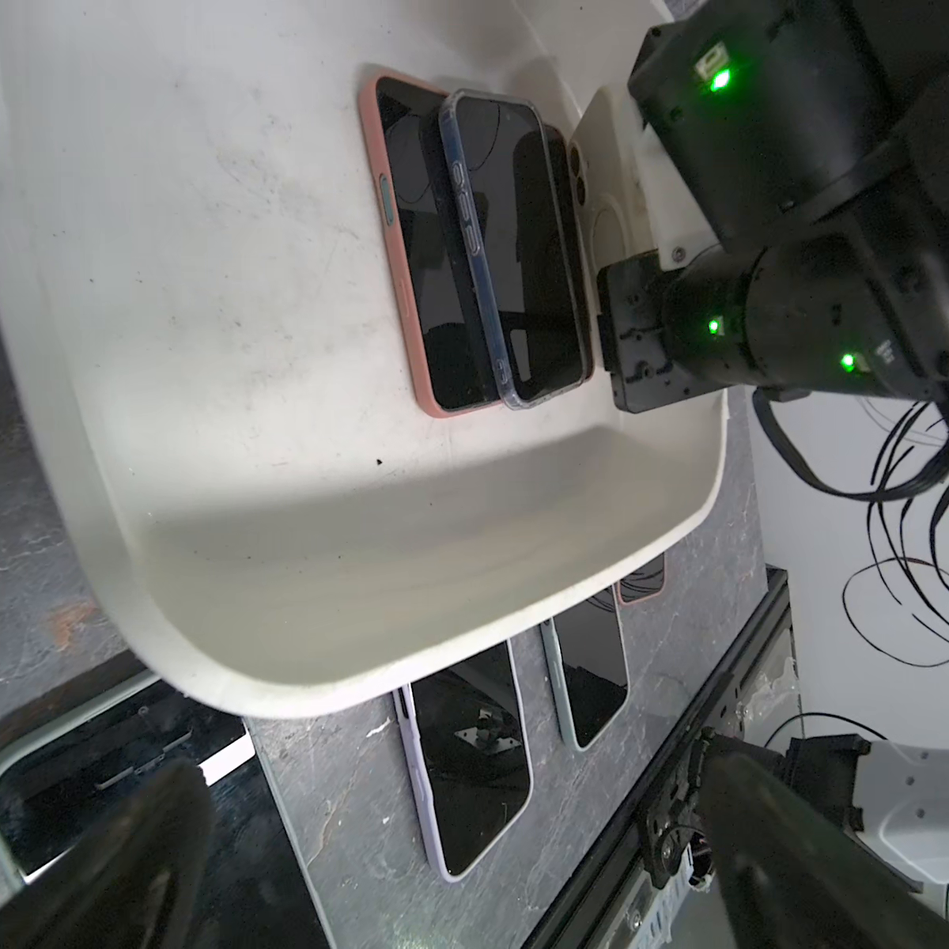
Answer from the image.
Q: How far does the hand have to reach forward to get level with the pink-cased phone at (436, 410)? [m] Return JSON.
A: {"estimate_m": 0.188}
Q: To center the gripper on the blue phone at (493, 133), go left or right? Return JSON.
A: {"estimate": "right"}
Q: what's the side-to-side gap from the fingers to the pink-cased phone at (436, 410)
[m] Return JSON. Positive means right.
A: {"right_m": -0.009}
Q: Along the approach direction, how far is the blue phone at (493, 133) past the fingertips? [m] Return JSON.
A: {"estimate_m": 0.266}
